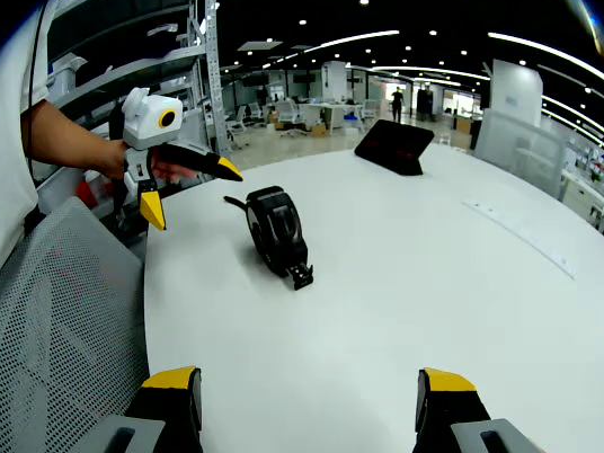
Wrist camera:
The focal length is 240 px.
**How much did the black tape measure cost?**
Can't tell from the photo.

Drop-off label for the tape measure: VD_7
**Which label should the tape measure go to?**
The tape measure should go to VD_7.

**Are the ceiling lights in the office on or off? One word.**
On

**Compute the depth of the tape measure at (x=281, y=229) in camera coordinates. In mm, please. Roughly is fine. Say it as you would aloud.**
Two hundred forty-one millimetres.

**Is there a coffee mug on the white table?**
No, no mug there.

